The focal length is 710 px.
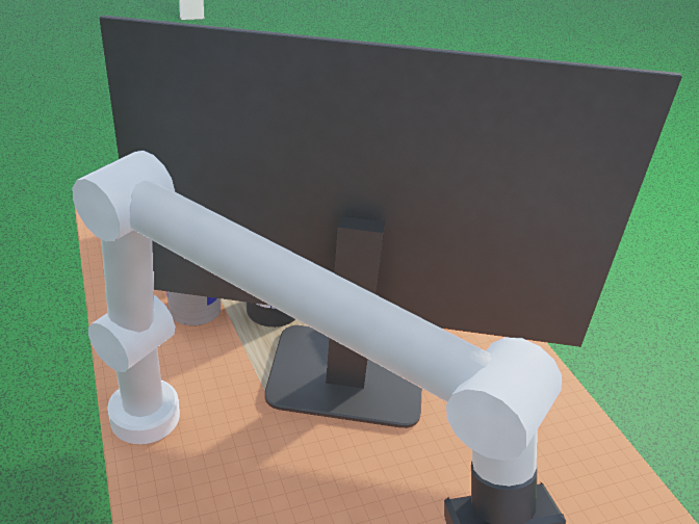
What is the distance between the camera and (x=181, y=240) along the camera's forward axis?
671 mm

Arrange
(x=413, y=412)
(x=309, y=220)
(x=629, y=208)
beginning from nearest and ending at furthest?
(x=629, y=208), (x=309, y=220), (x=413, y=412)

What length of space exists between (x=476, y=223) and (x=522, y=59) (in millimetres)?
203

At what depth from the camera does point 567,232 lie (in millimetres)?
851

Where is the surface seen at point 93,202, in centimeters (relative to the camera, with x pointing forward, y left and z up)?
(69.2, 25.4, 5.9)

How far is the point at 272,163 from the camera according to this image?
2.757ft

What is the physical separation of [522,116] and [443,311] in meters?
0.29

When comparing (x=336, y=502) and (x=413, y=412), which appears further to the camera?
(x=413, y=412)

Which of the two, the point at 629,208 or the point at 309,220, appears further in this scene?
the point at 309,220

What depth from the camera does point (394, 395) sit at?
1.01 meters

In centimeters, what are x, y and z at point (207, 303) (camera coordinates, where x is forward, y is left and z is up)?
(107.9, 21.7, -6.3)

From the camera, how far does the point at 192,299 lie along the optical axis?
41.85 inches

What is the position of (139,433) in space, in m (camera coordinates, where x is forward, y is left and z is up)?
(0.898, 0.268, -0.219)

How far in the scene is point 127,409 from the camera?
90.5 centimetres

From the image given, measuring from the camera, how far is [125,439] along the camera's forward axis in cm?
91.0

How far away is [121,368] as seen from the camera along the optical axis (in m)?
0.83

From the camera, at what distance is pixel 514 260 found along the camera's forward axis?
88.4 cm

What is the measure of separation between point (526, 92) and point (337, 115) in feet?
0.67

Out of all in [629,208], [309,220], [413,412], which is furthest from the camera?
[413,412]

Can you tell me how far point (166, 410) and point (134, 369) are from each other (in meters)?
0.09

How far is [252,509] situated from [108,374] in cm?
30.8

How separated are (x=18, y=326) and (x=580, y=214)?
163.2 centimetres
